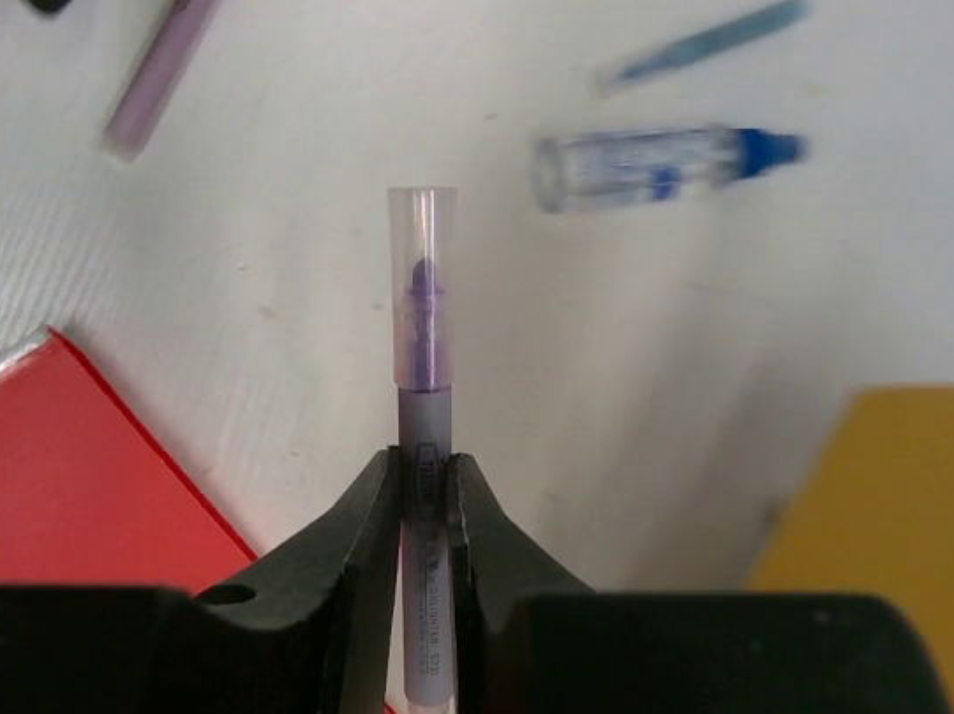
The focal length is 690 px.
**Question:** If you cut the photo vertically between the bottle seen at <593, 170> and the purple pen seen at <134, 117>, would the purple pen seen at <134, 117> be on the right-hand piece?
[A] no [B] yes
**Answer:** [A] no

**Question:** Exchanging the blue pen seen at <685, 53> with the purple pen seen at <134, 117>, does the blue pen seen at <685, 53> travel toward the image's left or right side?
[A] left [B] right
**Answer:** [A] left

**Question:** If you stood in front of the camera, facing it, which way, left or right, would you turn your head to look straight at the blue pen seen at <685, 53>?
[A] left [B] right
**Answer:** [A] left

